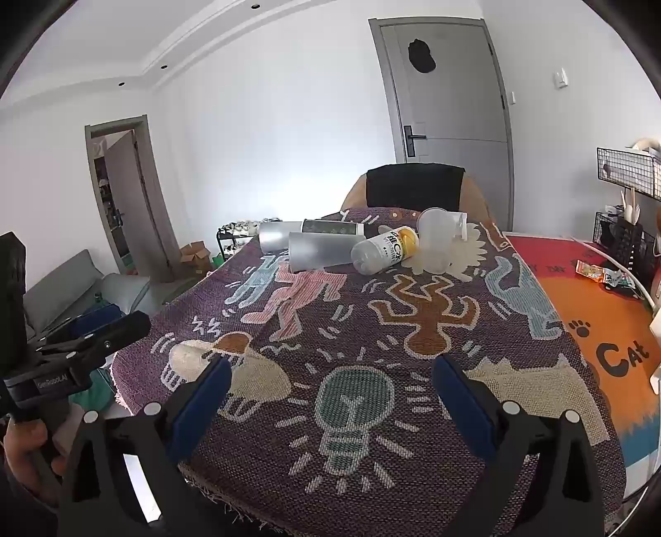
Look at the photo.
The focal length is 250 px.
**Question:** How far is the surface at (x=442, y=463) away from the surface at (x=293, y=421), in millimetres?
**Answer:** Roughly 144 mm in a straight line.

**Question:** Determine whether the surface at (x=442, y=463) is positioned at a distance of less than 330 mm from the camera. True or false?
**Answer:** true

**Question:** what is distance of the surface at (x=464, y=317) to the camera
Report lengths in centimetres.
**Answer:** I'd estimate 30.6 cm.

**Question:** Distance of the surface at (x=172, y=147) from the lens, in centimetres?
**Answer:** I'd say 207.7 cm.

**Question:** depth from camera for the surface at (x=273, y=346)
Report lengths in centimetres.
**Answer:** The camera is 32.2 cm from the surface at (x=273, y=346).

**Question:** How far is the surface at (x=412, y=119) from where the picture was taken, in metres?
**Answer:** The camera is 1.436 m from the surface at (x=412, y=119).

